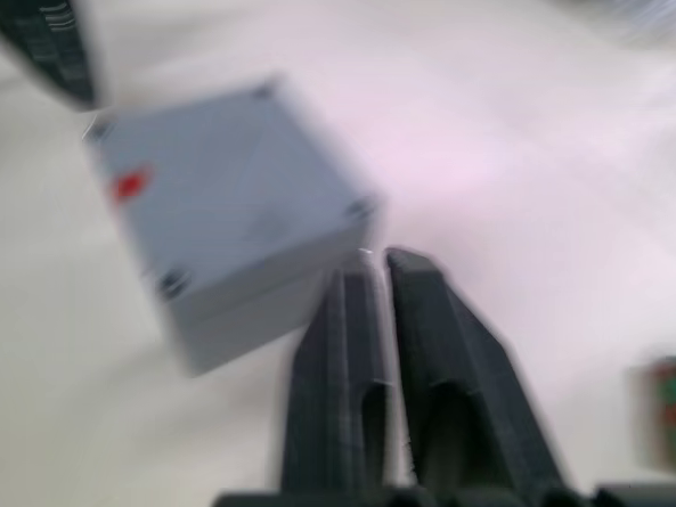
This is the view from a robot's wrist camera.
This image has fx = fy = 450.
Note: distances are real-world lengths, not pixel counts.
The spot at [294, 367] lies at a distance from the spot at [464, 322] of about 0.03 m.
Going straight from the spot at [74, 33] to the spot at [163, 259] covers 0.11 m.
The camera's distance to the spot at [294, 367] comes out to 0.07 m.
The spot at [163, 259] sits 0.12 m from the camera.
The spot at [196, 179] is at a depth of 0.14 m.
